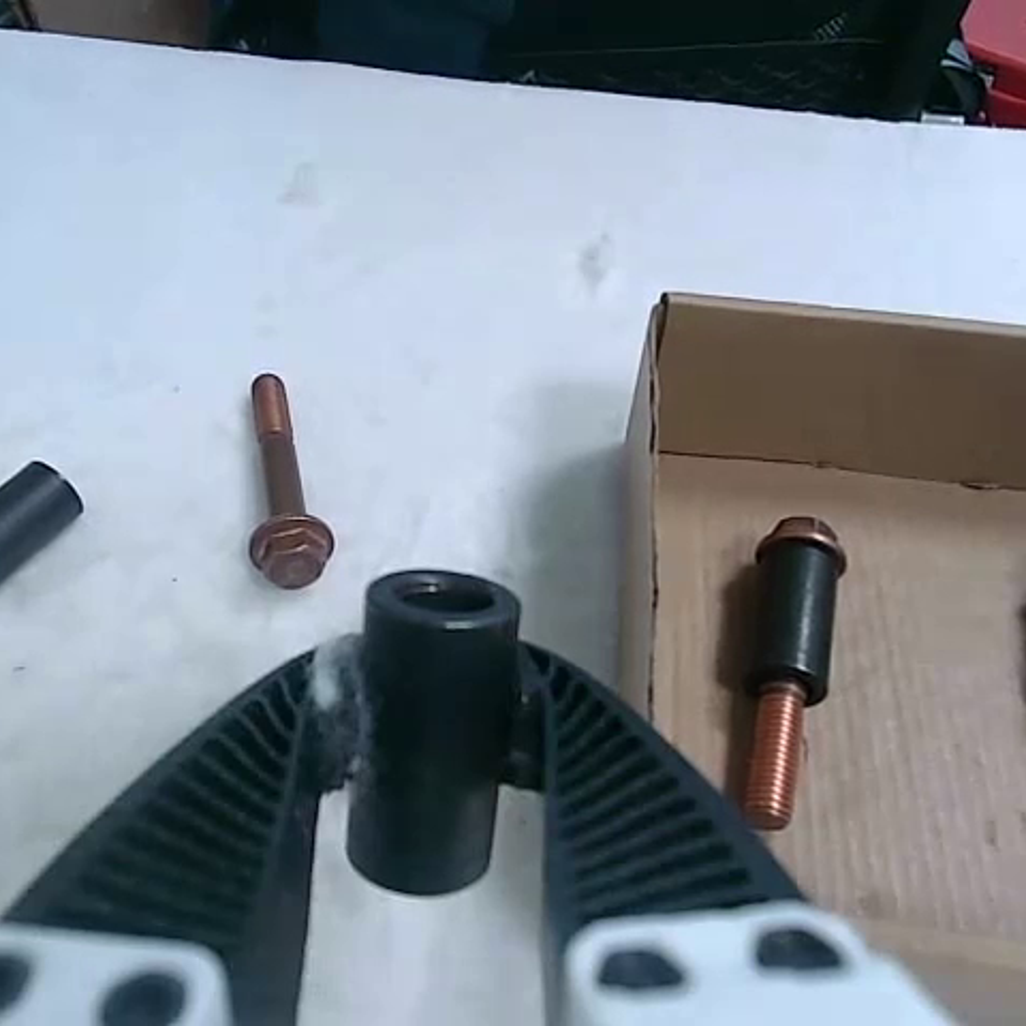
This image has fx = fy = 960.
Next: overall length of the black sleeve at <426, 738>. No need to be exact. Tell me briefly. Estimated 41 millimetres.
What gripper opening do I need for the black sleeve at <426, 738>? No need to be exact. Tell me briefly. Looks like 20 millimetres.
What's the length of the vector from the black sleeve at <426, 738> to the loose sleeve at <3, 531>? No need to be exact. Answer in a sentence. It comes to 160 millimetres.
